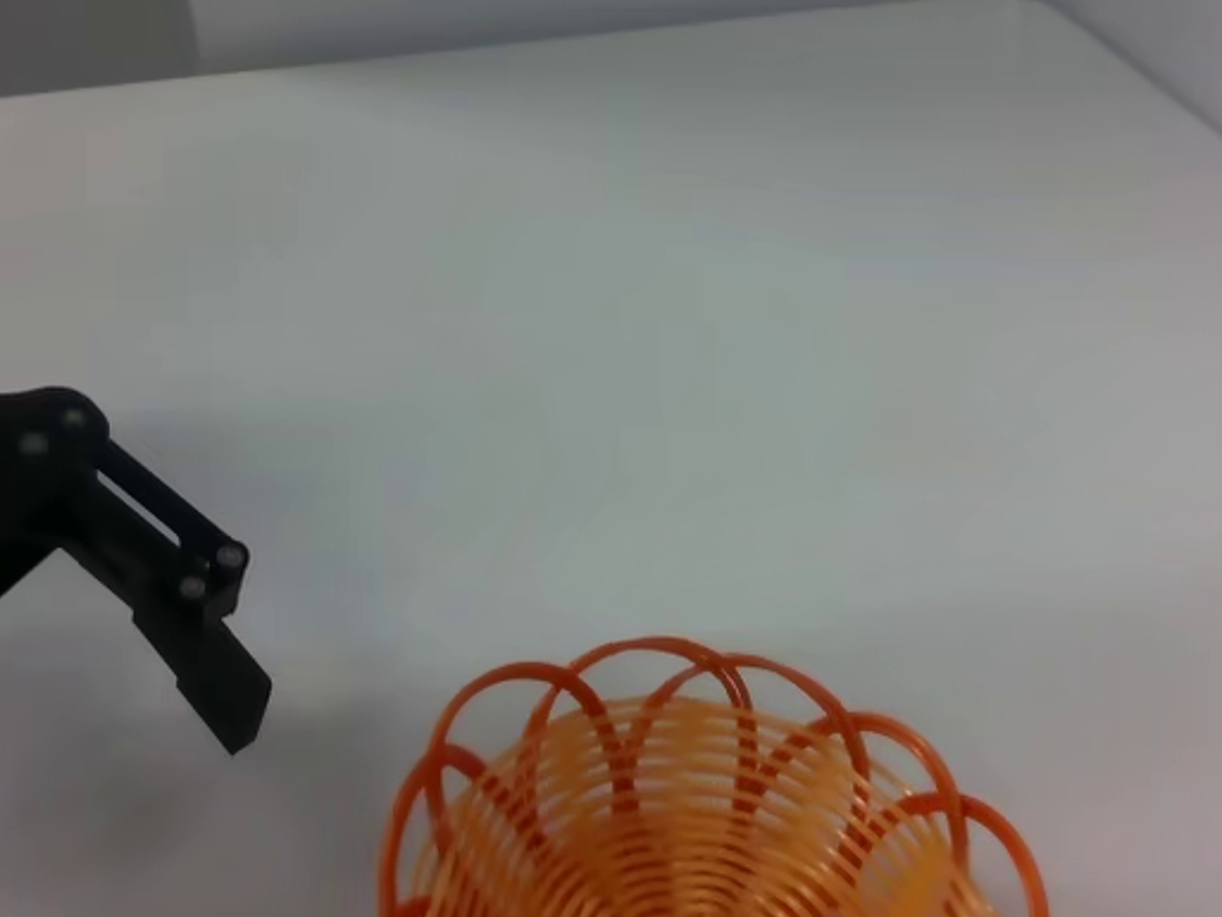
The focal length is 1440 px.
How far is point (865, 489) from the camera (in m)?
0.42
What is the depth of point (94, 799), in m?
0.34
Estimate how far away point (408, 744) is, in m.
0.35
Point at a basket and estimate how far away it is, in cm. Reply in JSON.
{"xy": [727, 811], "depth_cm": 30.4}
